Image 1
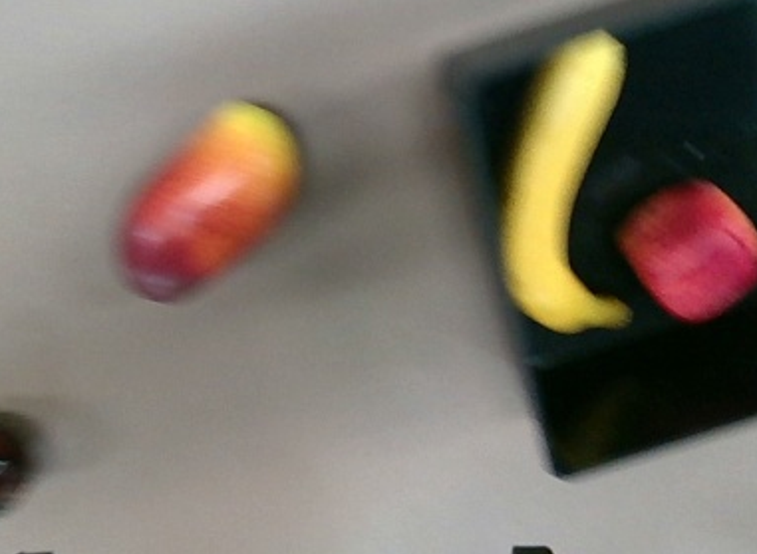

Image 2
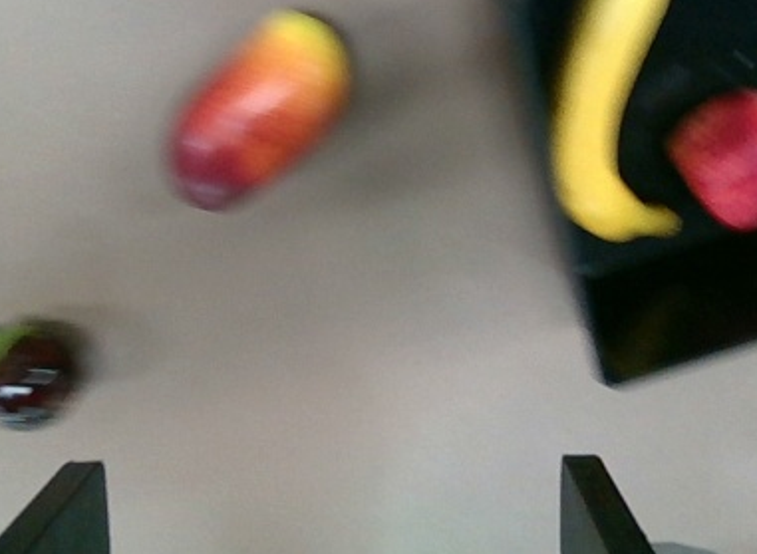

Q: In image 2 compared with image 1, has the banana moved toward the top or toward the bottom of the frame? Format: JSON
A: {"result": "toward the top"}
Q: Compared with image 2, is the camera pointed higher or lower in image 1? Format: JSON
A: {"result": "higher"}
